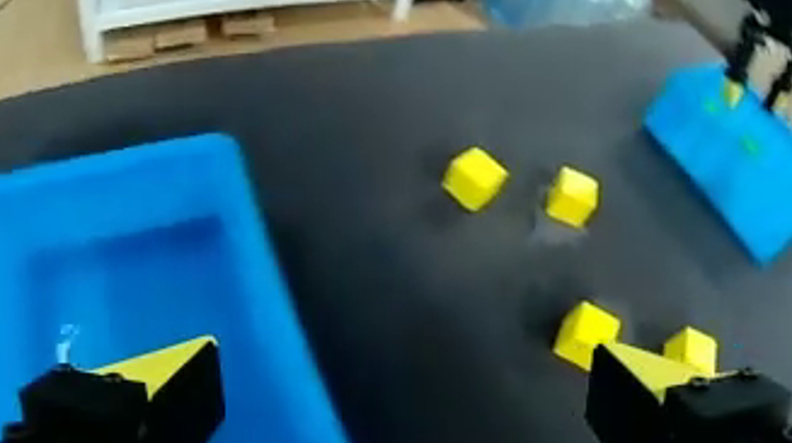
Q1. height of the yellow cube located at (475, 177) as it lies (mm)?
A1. 30 mm.

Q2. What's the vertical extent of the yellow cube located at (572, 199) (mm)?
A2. 30 mm.

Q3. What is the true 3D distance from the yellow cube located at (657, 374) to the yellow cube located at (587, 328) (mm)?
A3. 249 mm.

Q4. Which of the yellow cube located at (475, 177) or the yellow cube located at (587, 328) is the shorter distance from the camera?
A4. The yellow cube located at (587, 328).

